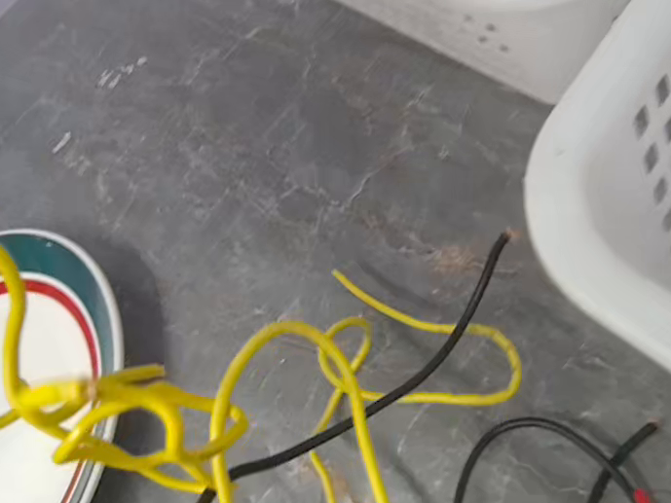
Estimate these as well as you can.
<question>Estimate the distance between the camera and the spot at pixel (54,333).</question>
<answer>About 34.3 centimeters.</answer>
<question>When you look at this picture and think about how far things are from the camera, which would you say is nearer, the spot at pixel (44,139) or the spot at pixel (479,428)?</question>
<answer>The spot at pixel (479,428).</answer>
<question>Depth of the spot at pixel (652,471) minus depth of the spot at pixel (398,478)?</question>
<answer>About -3.4 centimeters.</answer>
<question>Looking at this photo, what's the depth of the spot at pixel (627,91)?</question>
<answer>About 16.2 centimeters.</answer>
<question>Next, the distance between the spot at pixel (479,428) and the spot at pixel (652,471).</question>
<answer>About 6.0 centimeters.</answer>
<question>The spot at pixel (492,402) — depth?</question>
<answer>About 24.5 centimeters.</answer>
